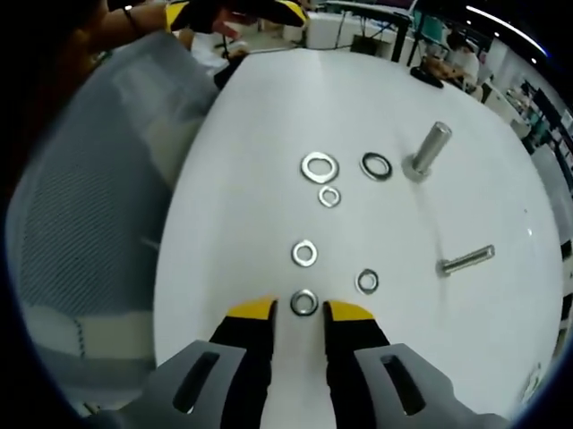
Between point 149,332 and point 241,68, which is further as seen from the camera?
point 241,68

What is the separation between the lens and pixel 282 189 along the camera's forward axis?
6.22 inches

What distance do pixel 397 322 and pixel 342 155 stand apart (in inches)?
6.14

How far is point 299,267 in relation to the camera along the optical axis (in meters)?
0.131

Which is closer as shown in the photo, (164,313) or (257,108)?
(164,313)

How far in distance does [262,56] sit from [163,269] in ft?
1.498

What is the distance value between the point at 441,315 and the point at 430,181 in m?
0.135

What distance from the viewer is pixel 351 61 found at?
11.97 inches

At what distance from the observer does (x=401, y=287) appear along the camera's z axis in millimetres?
122

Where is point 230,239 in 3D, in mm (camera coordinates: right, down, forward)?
(-48, 17, 141)

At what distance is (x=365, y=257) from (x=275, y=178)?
100 millimetres

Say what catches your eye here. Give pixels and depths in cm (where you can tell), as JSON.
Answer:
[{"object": "mesh chair", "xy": [98, 179]}, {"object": "small washer", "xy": [304, 302], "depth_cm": 12.1}]

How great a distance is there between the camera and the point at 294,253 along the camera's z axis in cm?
13.5

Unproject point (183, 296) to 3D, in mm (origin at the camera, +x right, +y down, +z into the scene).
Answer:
(-86, 61, 122)

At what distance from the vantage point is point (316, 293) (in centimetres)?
12.3

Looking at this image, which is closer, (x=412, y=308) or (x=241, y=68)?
(x=412, y=308)

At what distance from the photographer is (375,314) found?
0.378ft

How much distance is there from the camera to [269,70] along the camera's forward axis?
0.890 ft
